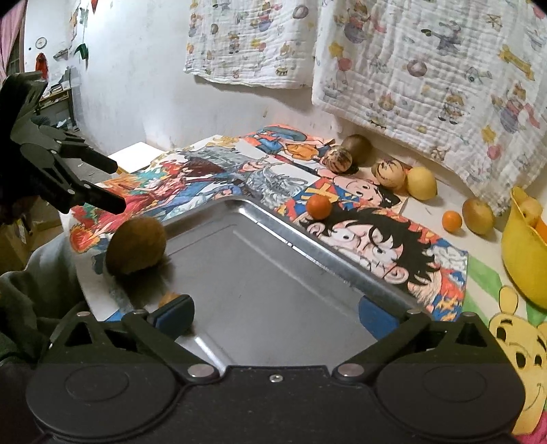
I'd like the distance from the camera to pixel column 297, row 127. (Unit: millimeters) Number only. 577
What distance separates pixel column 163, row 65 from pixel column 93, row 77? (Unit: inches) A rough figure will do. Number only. 61
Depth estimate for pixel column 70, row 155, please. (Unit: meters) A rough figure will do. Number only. 0.22
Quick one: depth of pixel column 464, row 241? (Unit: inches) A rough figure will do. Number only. 13
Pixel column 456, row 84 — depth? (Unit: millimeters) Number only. 288
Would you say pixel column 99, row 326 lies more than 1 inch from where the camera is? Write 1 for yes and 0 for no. 1
